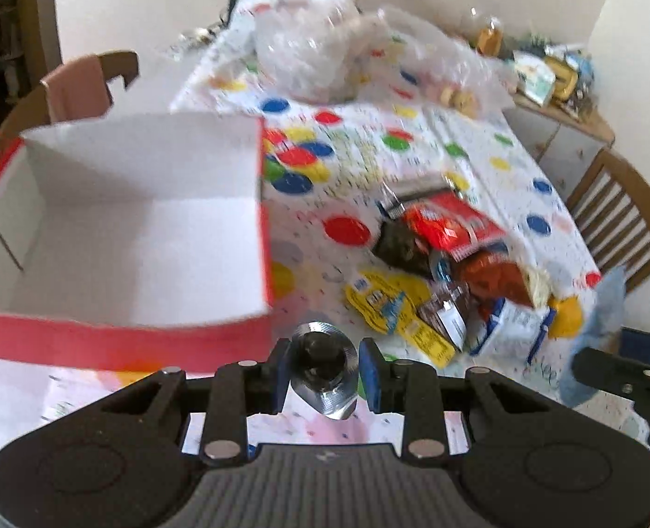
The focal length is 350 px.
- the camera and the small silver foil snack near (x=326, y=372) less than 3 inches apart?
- no
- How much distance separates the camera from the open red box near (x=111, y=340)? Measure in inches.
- 7.1 inches
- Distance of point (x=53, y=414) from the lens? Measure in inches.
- 8.0 inches
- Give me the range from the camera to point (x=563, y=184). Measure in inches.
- 38.9 inches
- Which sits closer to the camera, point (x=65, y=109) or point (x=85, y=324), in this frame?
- point (x=85, y=324)
